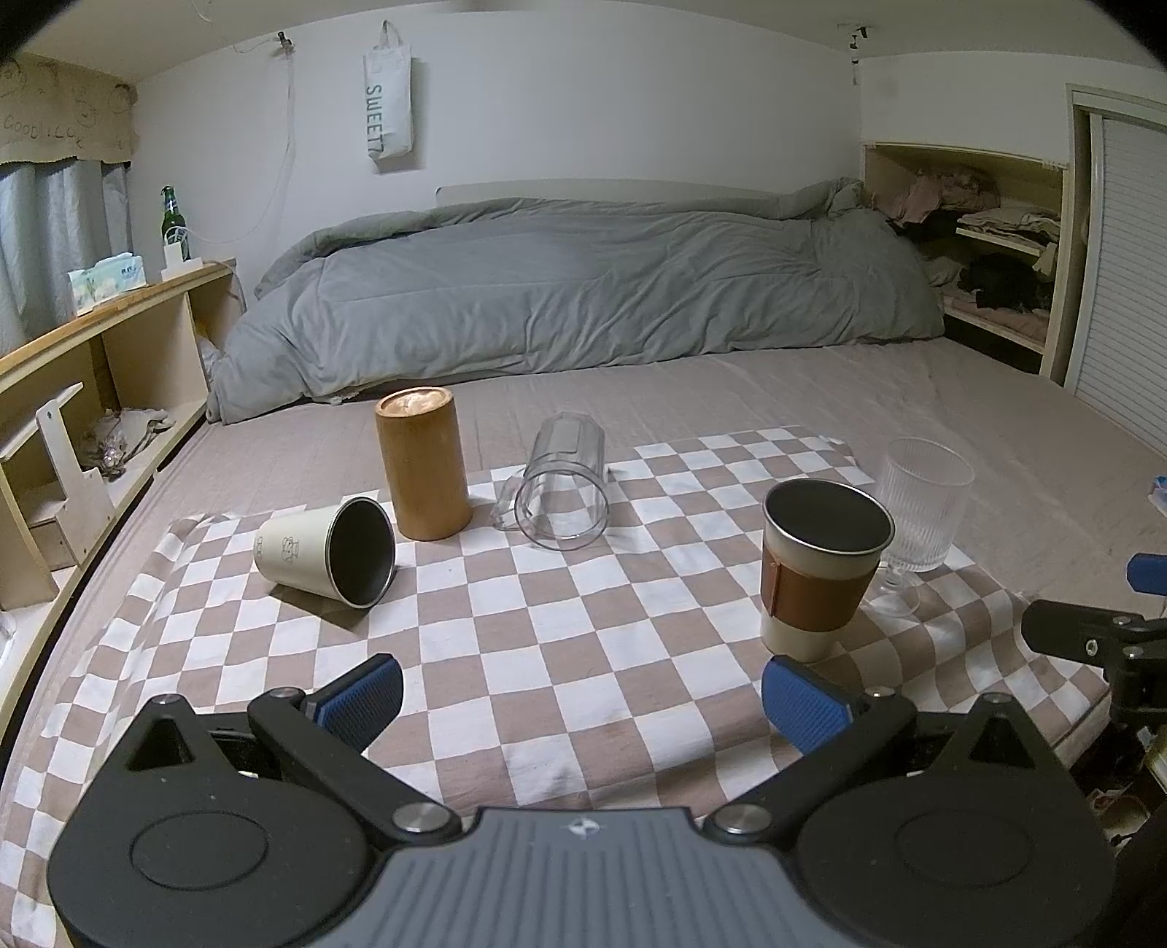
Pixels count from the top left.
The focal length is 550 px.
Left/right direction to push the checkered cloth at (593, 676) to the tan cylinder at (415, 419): left.
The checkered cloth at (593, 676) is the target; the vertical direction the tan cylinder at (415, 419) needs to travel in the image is down.
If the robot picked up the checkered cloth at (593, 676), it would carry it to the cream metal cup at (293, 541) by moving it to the left in the frame.
